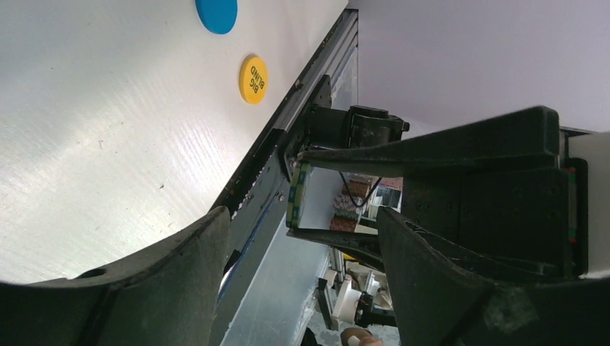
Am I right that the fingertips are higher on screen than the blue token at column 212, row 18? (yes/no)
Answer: No
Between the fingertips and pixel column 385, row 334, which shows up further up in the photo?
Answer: The fingertips
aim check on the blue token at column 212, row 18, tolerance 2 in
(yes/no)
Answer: No
